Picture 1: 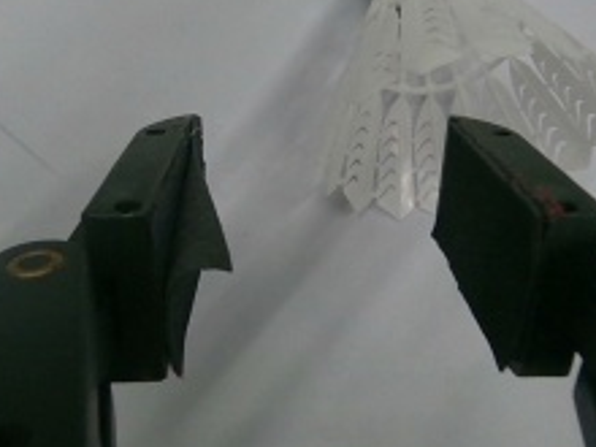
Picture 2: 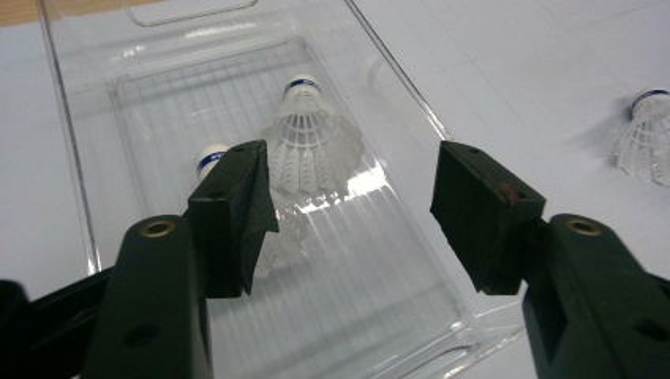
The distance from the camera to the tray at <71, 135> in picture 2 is 21 centimeters.
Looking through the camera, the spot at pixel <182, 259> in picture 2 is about 7 centimeters away.
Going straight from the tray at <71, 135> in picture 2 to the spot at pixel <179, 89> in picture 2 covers 7 centimeters.
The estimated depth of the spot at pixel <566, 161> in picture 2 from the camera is 26 centimeters.
